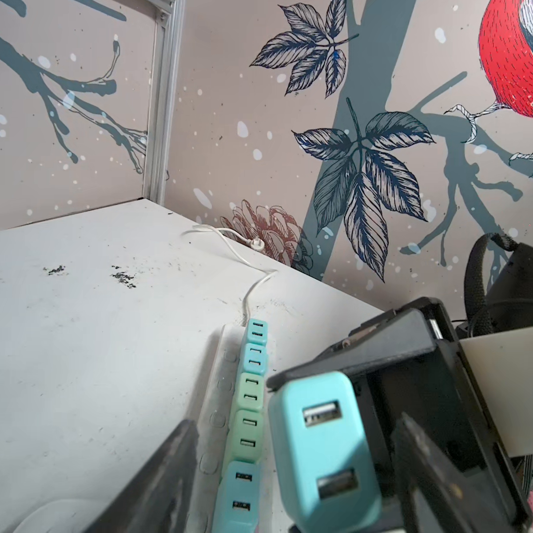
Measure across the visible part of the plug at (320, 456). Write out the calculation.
Actual size: about 2.9 cm
Edges: (276, 467), (368, 445)
Apparent size = sqrt((368 - 276)^2 + (467 - 445)^2) = 95 px
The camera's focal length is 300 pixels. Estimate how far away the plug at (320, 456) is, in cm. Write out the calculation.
Distance from the camera = focal length * actual size / apparent size = 300 * 2.9 / 95 = 9.2 cm
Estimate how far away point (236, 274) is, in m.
0.608
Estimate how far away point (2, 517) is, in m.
0.223
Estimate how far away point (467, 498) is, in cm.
6.3
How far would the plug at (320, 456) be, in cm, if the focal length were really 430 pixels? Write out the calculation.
Distance from the camera = focal length * actual size / apparent size = 430 * 2.9 / 95 = 13.1 cm
